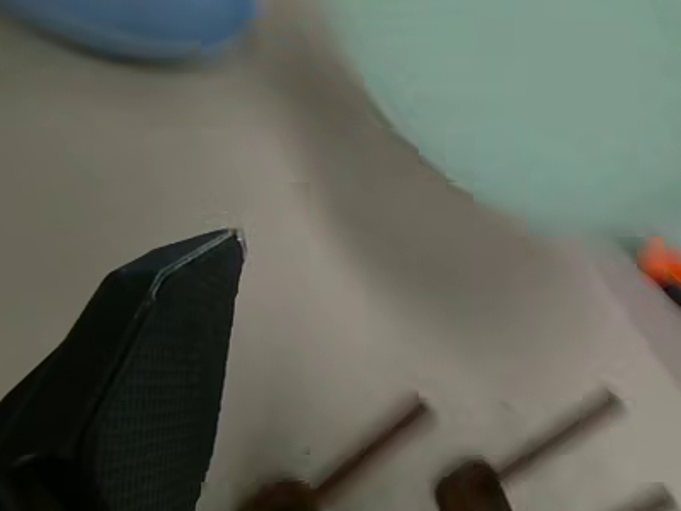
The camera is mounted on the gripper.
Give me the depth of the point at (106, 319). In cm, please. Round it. 7 centimeters.
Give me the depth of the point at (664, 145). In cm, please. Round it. 24 centimeters.
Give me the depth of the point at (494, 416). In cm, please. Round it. 34 centimeters.
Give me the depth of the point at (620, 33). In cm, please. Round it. 25 centimeters.
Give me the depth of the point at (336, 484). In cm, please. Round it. 26 centimeters.
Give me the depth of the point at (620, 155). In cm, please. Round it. 24 centimeters.
